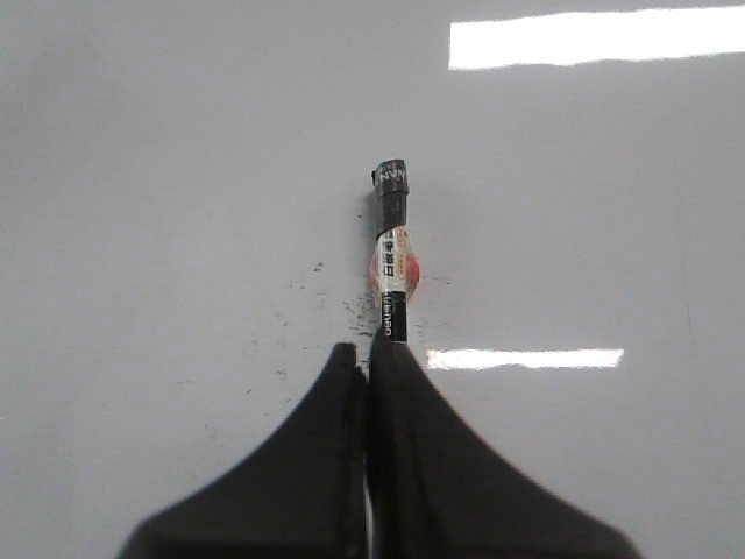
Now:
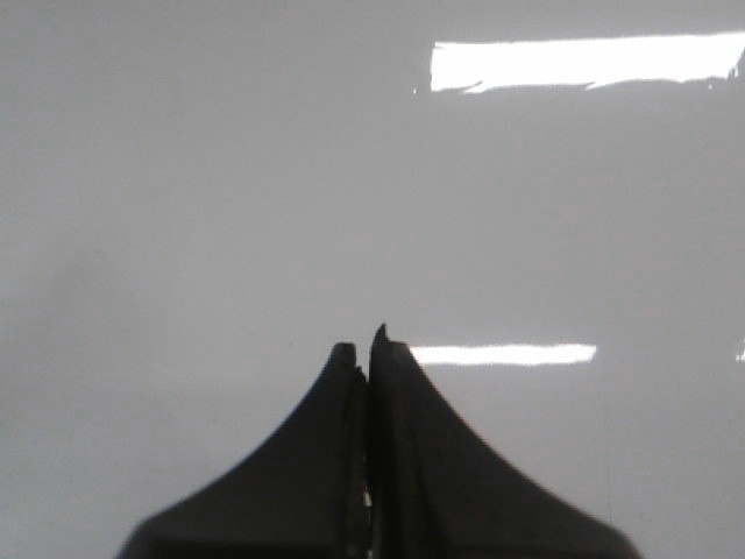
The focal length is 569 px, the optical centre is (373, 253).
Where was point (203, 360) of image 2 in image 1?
[198, 148]
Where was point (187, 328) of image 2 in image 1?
[180, 115]
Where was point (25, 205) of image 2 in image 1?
out of view
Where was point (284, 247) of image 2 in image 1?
[292, 28]
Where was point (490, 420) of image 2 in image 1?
[538, 209]
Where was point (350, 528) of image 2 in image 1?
on the gripper
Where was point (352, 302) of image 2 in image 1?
[371, 84]
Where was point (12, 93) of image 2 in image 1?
out of view
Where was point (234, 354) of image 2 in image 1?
[234, 141]
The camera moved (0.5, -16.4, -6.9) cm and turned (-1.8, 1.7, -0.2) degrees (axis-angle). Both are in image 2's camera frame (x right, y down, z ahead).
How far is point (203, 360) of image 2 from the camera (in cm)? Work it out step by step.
Match in image 1: (198, 148)
Lens distortion: small
Corrected for the turn = (198, 148) rotated by (1.8, -1.7, 0.2) degrees = (179, 128)
Parallax in y = 128 - 360 = -232 px
Pixels from centre = 128 - 253 = -125 px
Depth = (focal length * move down - pixels from centre * move ahead) / parallax = (569 * (-16.4) - (-125) * (-6.9)) / (-232) = (-9331.6 - 862.5) / (-232) = -10194.1 / (-232) = 43.9 cm
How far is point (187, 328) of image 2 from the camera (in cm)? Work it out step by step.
Match in image 1: (180, 115)
Lens distortion: small
Corrected for the turn = (180, 115) rotated by (1.8, -1.7, 0.2) degrees = (160, 94)
Parallax in y = 94 - 328 = -234 px
Pixels from centre = 94 - 253 = -159 px
Depth = (focal length * move down - pixels from centre * move ahead) / parallax = (569 * (-16.4) - (-159) * (-6.9)) / (-234) = (-9331.6 - 1097.1) / (-234) = -10428.7 / (-234) = 44.6 cm
